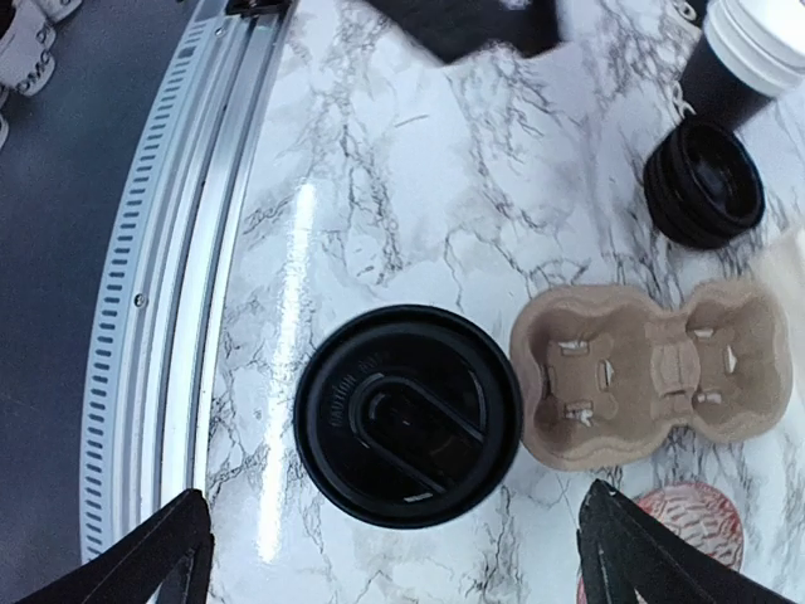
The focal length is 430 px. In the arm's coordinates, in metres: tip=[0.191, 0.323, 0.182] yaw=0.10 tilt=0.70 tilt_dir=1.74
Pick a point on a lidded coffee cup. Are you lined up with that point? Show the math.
Lidded coffee cup: at (406, 432)
Where the gripper would land if lowered straight down: (404, 481)
Error right in the picture ≈ 0.001 m
Error up in the picture ≈ 0.018 m
Picture right, in the arm's axes = (cos(yaw), sin(yaw)) = (cos(0.10), sin(0.10)) = (0.995, 0.100)
Picture up, in the arm's axes = (-sin(yaw), cos(yaw)) = (-0.100, 0.995)
Move = error right × picture right + error up × picture up = 0.001 × (0.995, 0.100) + 0.018 × (-0.100, 0.995) = (-0.001, 0.018) m
Target = tip + move = (0.191, 0.323) + (-0.001, 0.018) = (0.190, 0.341) m
Distance to move = √((-0.001)² + 0.018²) = 0.018 m
Lined up (within 0.02 m)? 0.018 < 0.02, so yes
